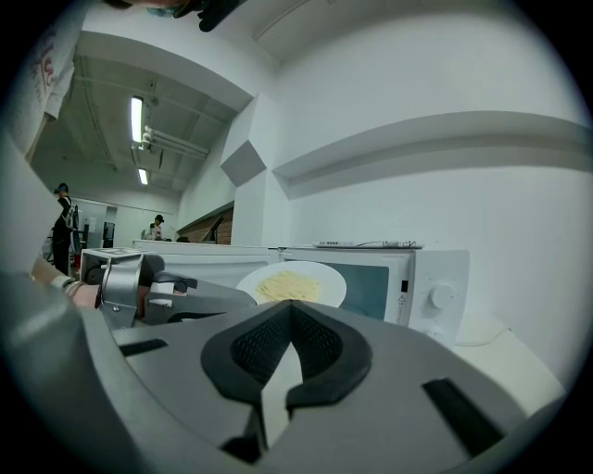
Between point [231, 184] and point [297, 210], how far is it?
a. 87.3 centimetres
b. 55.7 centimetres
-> a. 87.3 centimetres
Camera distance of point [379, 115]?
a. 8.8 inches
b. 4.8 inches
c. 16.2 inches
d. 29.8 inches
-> c. 16.2 inches
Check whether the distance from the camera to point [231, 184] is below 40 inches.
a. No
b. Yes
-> a. No
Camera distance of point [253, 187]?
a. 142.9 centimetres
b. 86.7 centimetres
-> b. 86.7 centimetres
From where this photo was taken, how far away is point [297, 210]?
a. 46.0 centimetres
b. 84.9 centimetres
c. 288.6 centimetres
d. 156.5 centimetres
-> b. 84.9 centimetres
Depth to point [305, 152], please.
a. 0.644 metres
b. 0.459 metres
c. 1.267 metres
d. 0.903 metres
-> a. 0.644 metres
